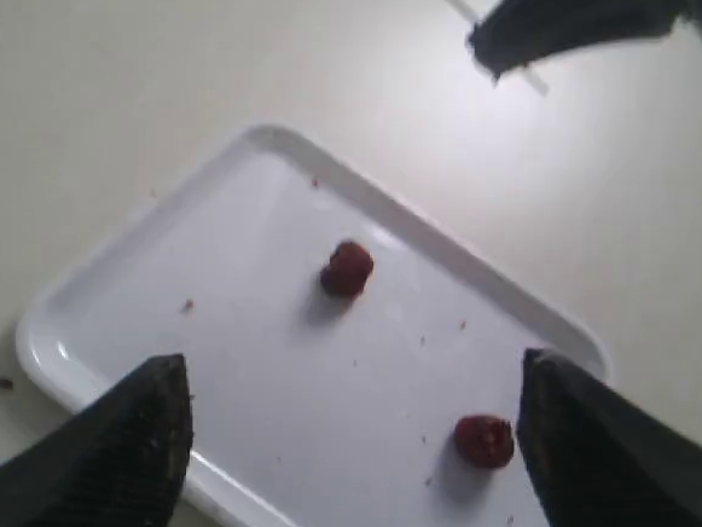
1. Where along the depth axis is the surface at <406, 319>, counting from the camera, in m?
0.323 m
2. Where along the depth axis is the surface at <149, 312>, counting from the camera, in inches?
11.1 in
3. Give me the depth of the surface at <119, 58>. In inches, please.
13.8 in
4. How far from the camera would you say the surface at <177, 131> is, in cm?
33.8 cm
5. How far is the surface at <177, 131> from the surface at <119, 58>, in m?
0.061 m
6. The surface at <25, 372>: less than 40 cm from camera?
yep
